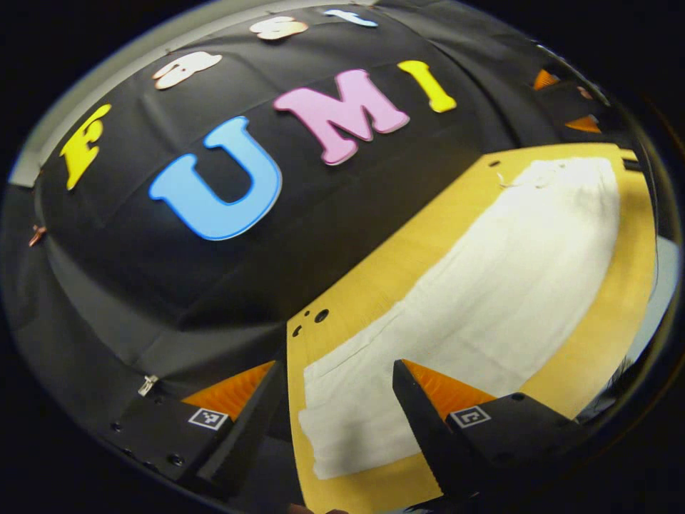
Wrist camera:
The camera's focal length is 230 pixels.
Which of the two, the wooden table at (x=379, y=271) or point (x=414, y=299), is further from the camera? wooden table at (x=379, y=271)
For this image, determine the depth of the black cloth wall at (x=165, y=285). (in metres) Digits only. 0.519
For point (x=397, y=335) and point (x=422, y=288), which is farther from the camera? point (x=422, y=288)
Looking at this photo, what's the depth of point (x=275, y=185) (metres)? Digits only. 0.535
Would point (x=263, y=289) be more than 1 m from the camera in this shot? No
